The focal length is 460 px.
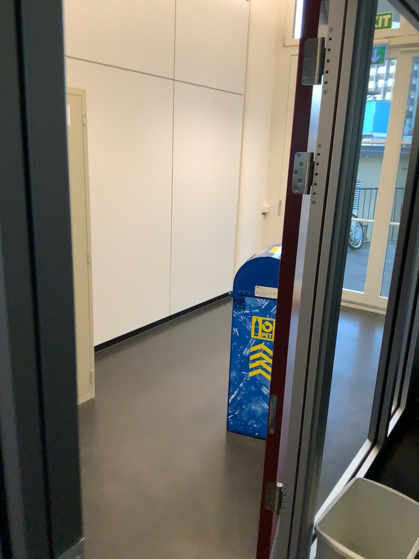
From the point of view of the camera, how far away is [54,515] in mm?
626

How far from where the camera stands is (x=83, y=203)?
2646 mm

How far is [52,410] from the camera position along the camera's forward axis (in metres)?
0.59

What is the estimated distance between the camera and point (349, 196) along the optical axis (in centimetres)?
132

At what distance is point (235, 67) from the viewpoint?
4.51m

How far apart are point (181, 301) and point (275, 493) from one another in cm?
301

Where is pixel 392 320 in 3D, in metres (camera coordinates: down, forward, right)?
(0.24, 2.37, 0.94)

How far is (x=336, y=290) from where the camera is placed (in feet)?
4.63

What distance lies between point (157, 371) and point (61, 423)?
113 inches

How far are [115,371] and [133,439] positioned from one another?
2.75 ft

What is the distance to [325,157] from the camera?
1.31 meters

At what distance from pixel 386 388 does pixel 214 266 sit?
8.96 ft

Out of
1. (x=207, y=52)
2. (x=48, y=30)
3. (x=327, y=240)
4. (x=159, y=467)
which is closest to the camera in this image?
(x=48, y=30)

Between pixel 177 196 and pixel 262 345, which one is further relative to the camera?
pixel 177 196

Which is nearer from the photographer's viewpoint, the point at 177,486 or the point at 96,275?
the point at 177,486

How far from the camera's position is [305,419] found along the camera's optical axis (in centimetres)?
150

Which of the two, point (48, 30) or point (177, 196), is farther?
point (177, 196)

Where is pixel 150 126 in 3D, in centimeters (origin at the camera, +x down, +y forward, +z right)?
(-117, 371, -46)

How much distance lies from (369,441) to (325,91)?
1.77m

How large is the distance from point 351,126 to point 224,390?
2280mm

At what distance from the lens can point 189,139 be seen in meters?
4.16

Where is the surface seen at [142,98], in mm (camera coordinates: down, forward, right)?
(-1350, 3584, -515)

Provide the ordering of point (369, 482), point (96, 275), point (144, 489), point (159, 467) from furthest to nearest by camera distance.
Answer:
point (96, 275) > point (159, 467) > point (144, 489) > point (369, 482)
